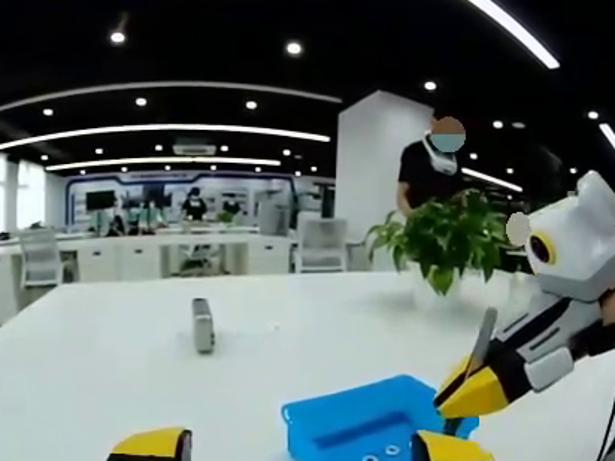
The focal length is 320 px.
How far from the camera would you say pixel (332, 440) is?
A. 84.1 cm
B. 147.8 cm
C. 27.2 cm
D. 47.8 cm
C.
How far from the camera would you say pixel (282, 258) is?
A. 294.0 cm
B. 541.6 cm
A.
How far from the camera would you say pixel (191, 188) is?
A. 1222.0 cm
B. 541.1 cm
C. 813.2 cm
B.
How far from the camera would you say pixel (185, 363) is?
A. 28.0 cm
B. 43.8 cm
B.
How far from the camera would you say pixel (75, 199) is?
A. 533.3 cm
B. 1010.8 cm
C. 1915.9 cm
A.
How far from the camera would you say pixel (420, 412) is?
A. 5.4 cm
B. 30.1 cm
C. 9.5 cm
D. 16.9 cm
B.
